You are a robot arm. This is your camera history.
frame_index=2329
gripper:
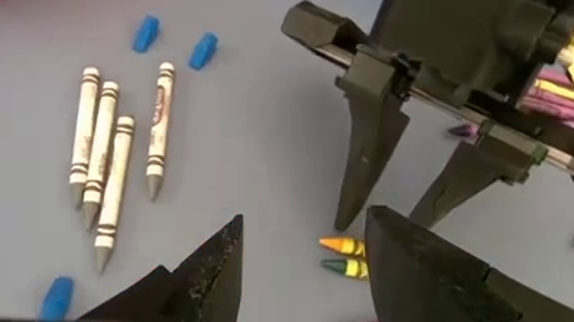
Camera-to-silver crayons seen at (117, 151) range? 255 mm
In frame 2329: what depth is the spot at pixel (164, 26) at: 310 mm
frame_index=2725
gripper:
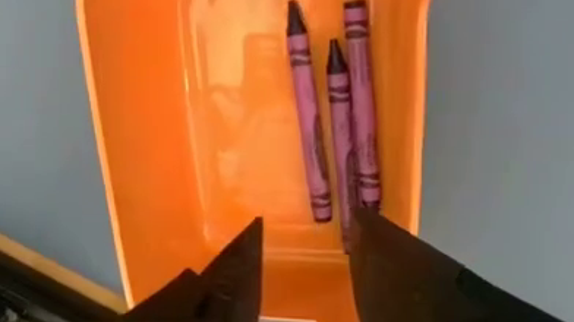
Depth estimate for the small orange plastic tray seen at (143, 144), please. 172 mm
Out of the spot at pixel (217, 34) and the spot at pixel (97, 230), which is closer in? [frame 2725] The spot at pixel (217, 34)
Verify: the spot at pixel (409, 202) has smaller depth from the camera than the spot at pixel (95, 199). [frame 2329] No
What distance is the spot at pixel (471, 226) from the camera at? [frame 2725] 214 mm
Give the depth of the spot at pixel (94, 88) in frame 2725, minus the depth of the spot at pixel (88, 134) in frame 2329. -115 mm
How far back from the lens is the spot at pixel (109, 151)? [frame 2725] 151 mm
